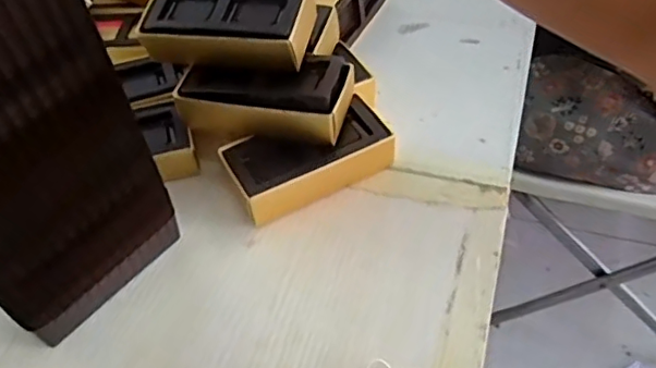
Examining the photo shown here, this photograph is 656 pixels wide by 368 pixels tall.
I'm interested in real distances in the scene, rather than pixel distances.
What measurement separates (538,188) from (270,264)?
0.540 meters

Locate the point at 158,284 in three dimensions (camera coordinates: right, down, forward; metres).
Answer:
(-0.112, 0.066, 0.423)

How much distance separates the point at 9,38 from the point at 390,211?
267 mm

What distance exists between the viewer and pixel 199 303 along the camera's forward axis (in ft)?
1.355

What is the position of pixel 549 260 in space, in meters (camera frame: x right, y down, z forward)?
(0.429, 0.149, 1.240)

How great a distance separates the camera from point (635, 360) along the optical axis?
3.661 feet

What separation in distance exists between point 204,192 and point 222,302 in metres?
0.094

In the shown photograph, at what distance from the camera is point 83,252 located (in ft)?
1.241

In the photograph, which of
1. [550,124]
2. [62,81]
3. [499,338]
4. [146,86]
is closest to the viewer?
[62,81]

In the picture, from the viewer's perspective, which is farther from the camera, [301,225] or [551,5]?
[301,225]

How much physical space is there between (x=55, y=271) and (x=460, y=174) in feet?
0.912

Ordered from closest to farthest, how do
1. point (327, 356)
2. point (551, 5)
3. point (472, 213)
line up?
1. point (551, 5)
2. point (327, 356)
3. point (472, 213)

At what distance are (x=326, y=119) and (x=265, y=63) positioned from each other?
6.2 cm

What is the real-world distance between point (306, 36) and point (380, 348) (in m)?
0.212

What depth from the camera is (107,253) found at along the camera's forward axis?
1.298ft

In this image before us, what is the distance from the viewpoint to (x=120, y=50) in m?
0.538

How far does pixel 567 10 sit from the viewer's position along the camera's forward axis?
25.7 cm

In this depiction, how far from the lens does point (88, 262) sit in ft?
1.271

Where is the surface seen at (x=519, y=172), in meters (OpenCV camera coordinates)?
(0.254, -0.015, 0.850)

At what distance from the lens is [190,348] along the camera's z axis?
0.396m

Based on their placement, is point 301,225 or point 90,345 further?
point 301,225

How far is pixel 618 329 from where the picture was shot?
114.8cm

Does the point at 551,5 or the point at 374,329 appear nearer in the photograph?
the point at 551,5
